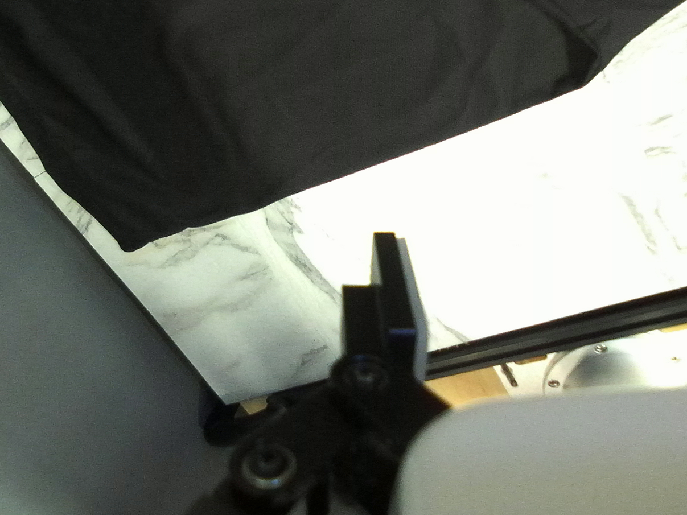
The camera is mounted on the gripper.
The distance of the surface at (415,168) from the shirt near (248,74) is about 14 centimetres.
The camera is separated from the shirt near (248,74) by 45 centimetres.
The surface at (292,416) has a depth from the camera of 10 centimetres.
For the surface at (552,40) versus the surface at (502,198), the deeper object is the surface at (502,198).
